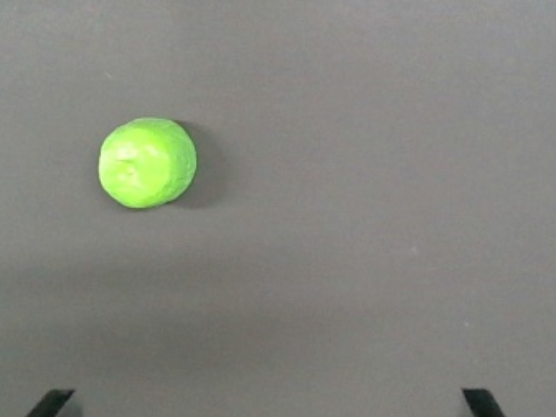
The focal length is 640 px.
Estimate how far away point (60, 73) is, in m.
0.56
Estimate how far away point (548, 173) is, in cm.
56.2
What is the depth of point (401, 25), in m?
0.55
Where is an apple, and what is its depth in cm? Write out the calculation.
Position in the image: (146, 163)
Edge pixels: (98, 163), (197, 163)
Apparent span = 197 - 98 = 99 px
Physical span ≈ 8.2 cm
Depth = focal length × physical span / apparent span = 640 × 8.2 / 99 = 53.0 cm
